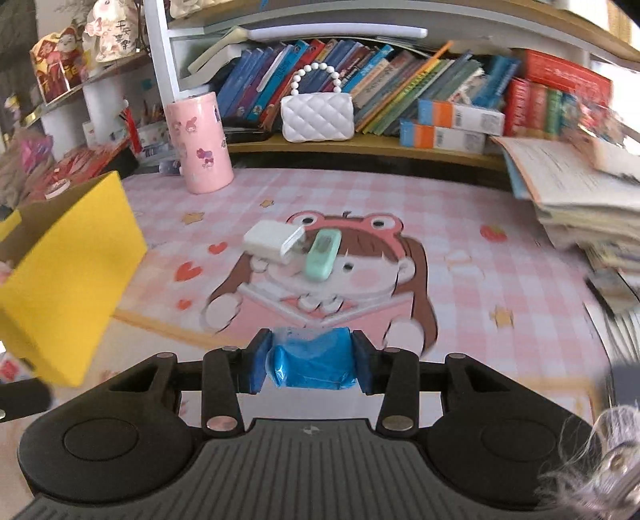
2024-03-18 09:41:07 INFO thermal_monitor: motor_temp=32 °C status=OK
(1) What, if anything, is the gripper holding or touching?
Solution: The gripper is holding a shiny blue item between its fingers.
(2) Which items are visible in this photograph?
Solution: Visible items include a row of books, a white quilted handbag, a pink tumbler, a yellow container, stacked papers, a white object and a mint green object on a checked mat, and a blue item in a gripper.
(3) Tell me if point 103,215 is farther away than point 383,196. Write 1 for yes and 0 for no.
Solution: 0
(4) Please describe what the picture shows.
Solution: The picture shows a black gripper above a desk covered by a pink checked mat with a cartoon girl on it, with shelves of books behind and assorted belongings on either side.
(5) How far from the camera would you say the pink cartoon mat located at 460,208 is in mm?
Solution: 362
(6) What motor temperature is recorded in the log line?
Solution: 32 °C
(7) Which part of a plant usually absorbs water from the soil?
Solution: The roots usually absorb water from the soil.
